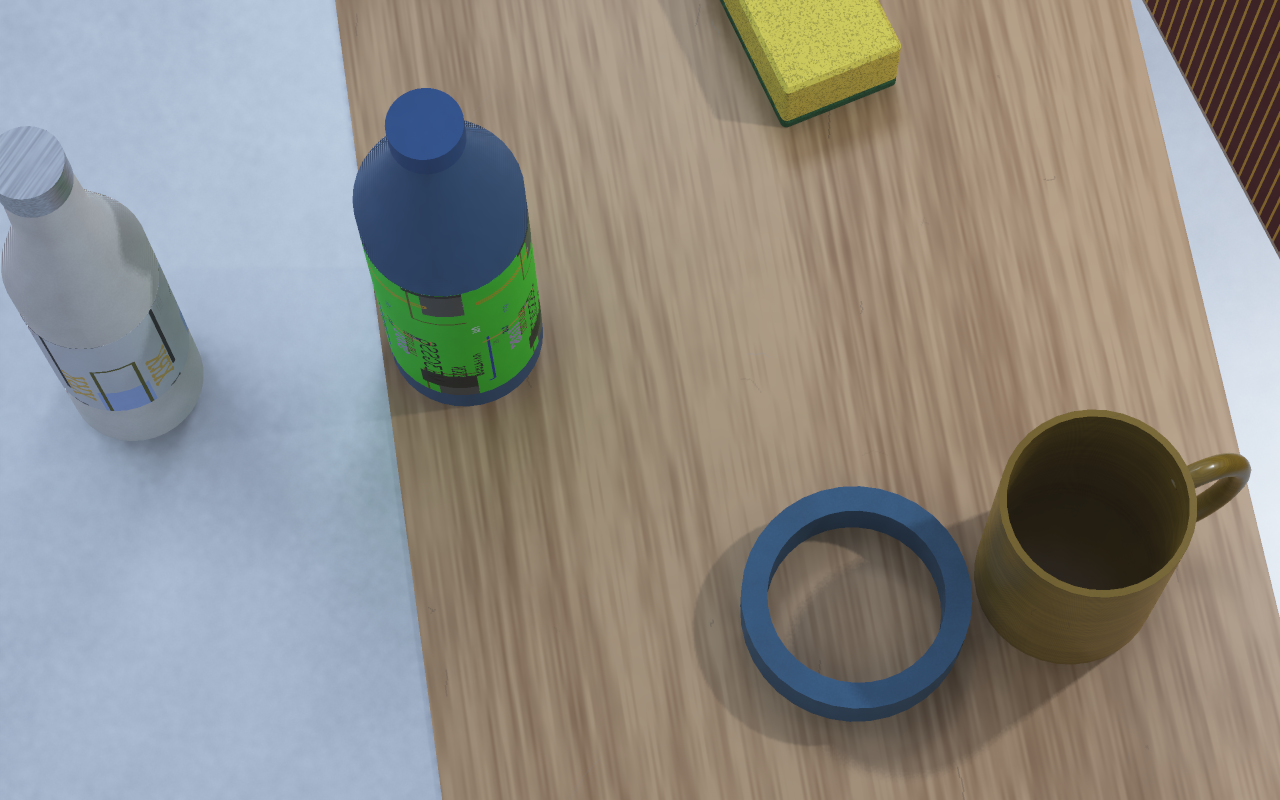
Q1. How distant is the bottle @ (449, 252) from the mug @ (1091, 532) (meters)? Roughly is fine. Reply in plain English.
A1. The mug @ (1091, 532) and the bottle @ (449, 252) sit about 0.3 metres from each other.

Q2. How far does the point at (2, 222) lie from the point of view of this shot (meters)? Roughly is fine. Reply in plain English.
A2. The depth of the point at (2, 222) is 1.3 metres.

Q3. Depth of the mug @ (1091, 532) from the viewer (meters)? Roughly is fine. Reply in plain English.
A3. The camera sees the mug @ (1091, 532) at a depth of 1.2 metres.

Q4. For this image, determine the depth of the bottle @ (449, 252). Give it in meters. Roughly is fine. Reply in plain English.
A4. The distance between the camera and the bottle @ (449, 252) comes out to 1.1 metres.

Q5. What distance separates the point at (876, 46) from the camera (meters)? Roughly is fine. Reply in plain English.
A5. Relative to the camera, the point at (876, 46) sits at a depth of 1.3 metres.

